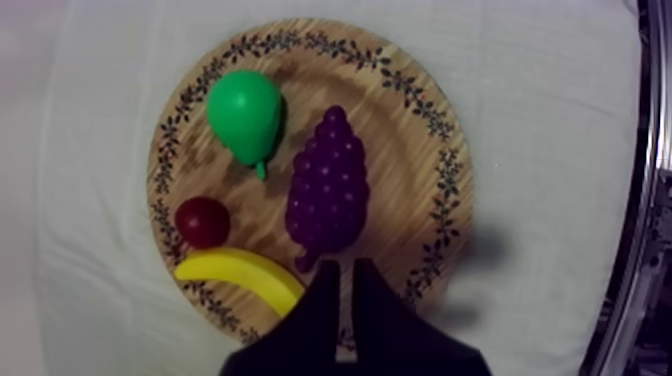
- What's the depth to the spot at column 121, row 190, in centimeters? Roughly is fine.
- 41 cm.
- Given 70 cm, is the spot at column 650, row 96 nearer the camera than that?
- Yes.
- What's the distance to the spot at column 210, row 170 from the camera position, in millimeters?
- 376 mm.
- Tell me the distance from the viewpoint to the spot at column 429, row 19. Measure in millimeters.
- 320 mm.
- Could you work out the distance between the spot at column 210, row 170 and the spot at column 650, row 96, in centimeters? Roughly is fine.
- 45 cm.
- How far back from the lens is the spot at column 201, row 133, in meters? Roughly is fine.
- 0.37 m.
